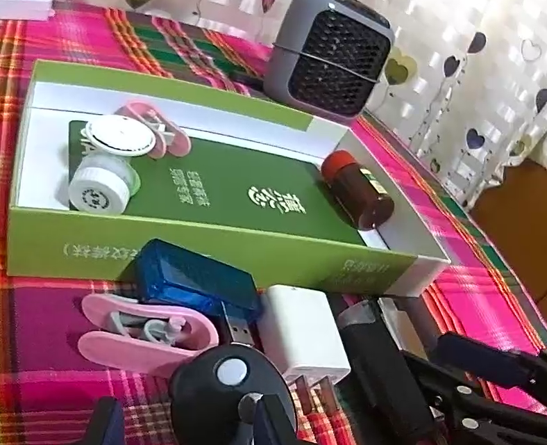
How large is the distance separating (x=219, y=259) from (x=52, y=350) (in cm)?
7.6

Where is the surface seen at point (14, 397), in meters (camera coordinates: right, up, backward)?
(-0.081, -0.054, -0.109)

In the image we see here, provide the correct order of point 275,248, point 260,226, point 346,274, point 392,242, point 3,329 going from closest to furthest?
point 3,329 → point 275,248 → point 346,274 → point 260,226 → point 392,242

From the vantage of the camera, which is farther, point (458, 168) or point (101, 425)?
point (458, 168)

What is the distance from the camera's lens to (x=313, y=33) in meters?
0.37

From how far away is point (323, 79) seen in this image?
40.0 centimetres

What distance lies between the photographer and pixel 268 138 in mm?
322

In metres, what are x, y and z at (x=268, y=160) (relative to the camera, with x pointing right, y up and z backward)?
(-0.002, 0.044, -0.305)

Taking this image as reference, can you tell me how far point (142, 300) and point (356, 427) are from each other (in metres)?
0.10

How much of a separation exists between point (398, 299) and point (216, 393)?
0.16m

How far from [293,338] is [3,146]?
18.0cm

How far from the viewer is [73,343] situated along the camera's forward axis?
0.13 m

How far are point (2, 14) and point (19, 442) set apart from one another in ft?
1.41

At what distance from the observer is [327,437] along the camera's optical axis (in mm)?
156

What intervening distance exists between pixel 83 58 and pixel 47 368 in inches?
11.31

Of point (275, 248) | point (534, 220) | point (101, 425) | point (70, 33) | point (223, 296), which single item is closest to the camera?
point (101, 425)

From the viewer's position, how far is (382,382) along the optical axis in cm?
16.9

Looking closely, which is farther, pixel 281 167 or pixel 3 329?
pixel 281 167

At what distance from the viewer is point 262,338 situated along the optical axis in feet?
0.56

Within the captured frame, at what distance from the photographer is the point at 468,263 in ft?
1.19

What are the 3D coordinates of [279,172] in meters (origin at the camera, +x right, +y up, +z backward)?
(0.005, 0.035, -0.299)

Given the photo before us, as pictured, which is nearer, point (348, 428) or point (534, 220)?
point (348, 428)

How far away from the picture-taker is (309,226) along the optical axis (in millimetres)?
263
